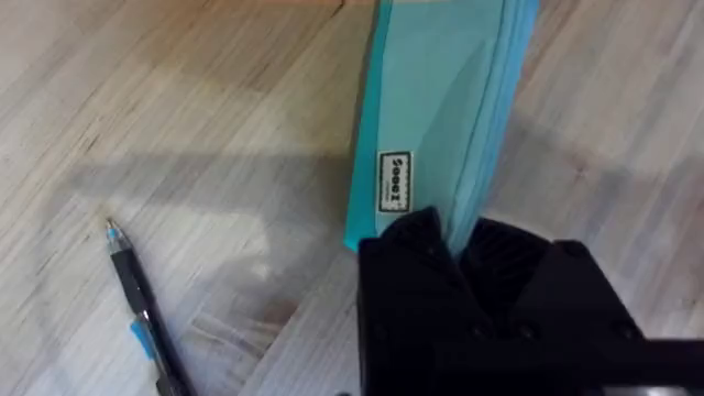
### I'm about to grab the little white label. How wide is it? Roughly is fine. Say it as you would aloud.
seventeen millimetres

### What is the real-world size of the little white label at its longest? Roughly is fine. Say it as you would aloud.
thirty millimetres

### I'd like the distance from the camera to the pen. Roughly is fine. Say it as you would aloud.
two hundred thirteen millimetres

